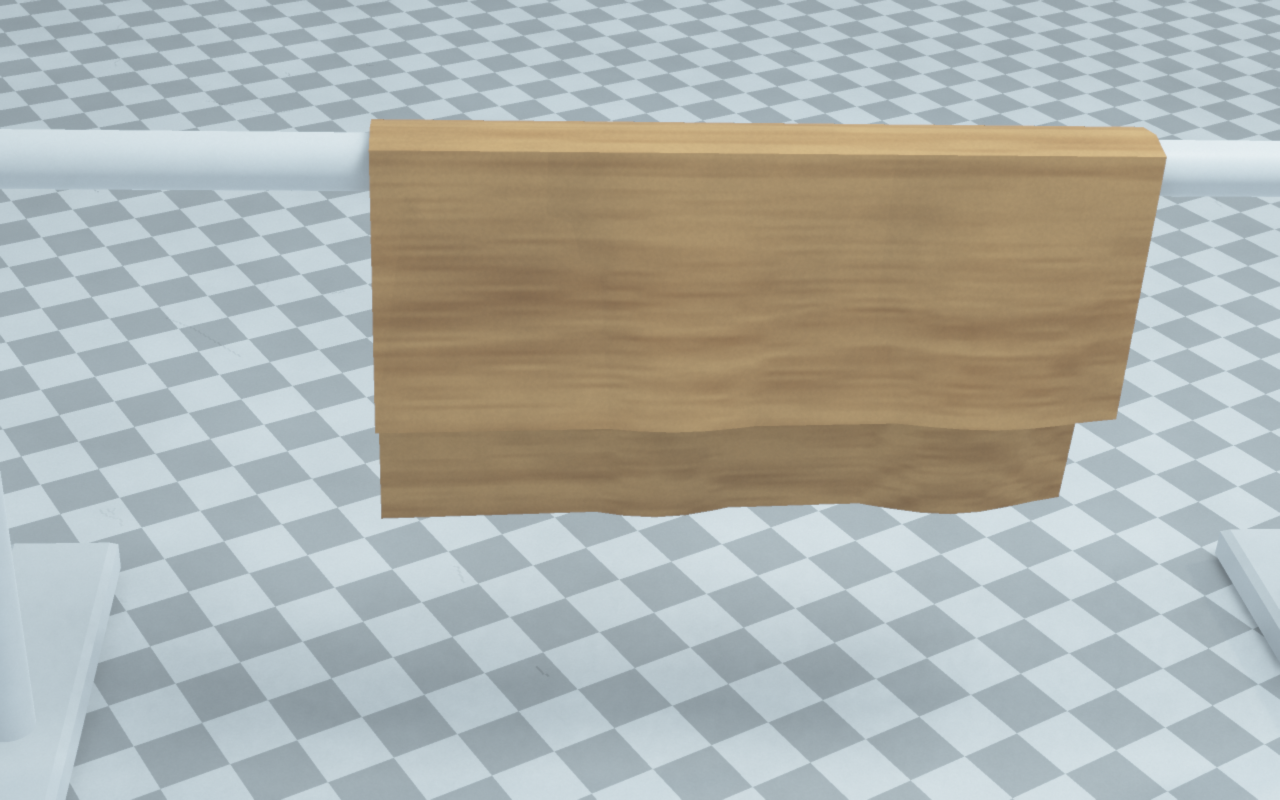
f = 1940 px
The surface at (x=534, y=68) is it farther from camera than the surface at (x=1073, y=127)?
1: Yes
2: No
1
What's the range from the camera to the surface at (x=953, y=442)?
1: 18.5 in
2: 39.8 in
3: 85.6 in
1
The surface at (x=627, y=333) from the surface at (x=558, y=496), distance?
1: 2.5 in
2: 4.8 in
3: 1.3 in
1
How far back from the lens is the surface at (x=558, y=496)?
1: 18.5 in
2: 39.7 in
1
